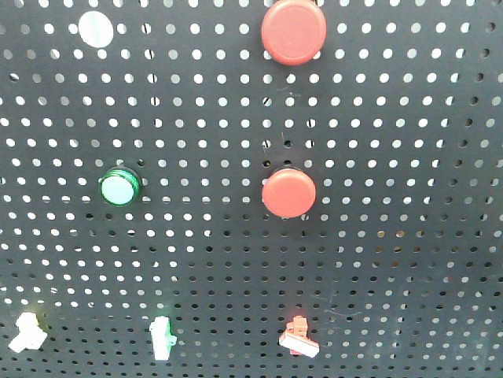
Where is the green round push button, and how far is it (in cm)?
(117, 187), 28.7 cm
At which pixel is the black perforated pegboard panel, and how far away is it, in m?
(394, 264), 0.335 m
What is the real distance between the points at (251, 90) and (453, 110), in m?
0.143
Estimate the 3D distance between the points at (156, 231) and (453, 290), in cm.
26.5
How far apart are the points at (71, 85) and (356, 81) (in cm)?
19.8
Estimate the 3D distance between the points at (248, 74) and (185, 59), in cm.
4.4
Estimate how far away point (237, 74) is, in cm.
26.3
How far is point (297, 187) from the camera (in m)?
0.274
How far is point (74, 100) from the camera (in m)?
0.274
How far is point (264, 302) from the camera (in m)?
0.351
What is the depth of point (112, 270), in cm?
33.9
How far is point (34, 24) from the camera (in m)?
0.251
